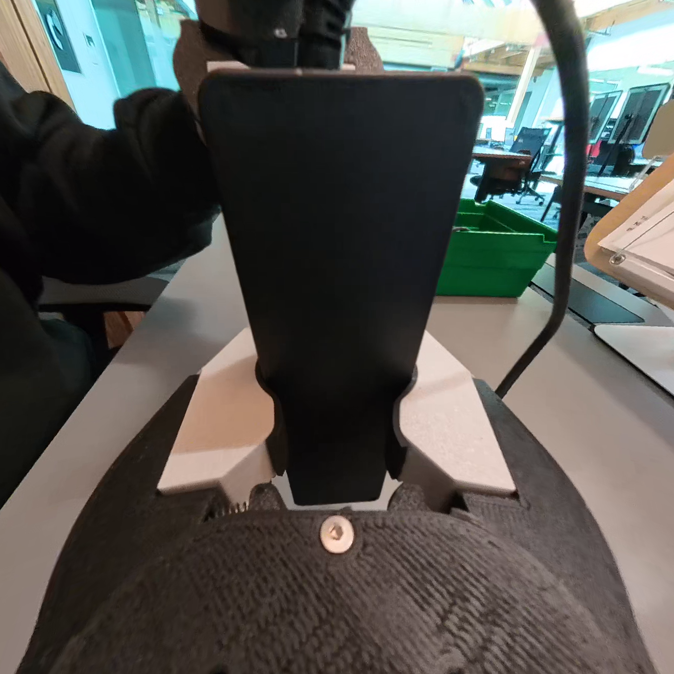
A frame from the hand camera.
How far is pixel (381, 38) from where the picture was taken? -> 4983 mm.
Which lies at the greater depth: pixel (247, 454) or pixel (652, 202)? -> Pixel (652, 202).
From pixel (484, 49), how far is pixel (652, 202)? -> 7081 mm.
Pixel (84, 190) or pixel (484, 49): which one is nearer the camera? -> Pixel (84, 190).
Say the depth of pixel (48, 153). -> 211 mm.
